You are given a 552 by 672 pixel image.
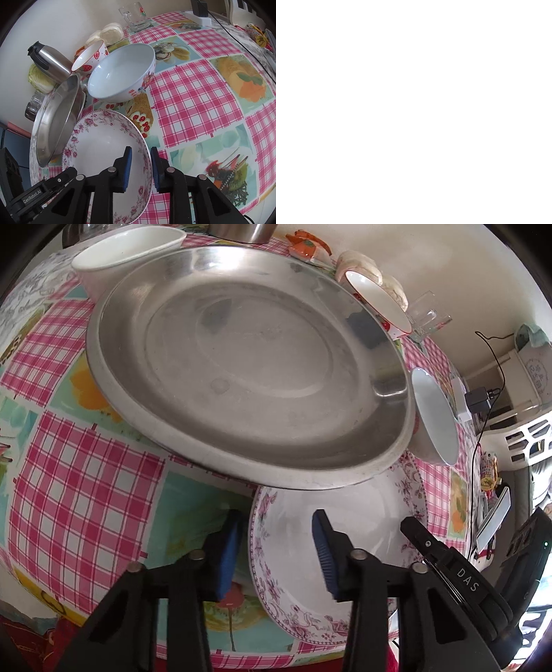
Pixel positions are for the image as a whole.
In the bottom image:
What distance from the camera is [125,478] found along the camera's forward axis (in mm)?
107

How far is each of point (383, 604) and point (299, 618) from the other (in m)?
0.089

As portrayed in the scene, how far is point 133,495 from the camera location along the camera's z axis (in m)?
0.107

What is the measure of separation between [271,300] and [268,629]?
27.1 centimetres

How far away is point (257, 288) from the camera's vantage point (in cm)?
15.2

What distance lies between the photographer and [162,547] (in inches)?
4.23

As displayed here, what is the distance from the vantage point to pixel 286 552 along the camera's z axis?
0.426 feet

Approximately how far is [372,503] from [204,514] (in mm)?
137

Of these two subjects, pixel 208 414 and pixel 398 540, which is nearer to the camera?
pixel 208 414

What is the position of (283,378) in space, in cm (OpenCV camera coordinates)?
(0.6, -5.4, 13.3)

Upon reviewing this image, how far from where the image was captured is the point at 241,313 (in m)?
0.136

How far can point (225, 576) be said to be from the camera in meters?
0.075

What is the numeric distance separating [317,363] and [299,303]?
0.283 ft

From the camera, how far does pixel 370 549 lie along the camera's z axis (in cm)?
15.9

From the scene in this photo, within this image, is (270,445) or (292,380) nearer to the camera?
(270,445)

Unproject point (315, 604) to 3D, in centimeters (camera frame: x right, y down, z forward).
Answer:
(3.0, 10.5, 12.8)

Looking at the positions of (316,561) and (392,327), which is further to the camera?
(392,327)
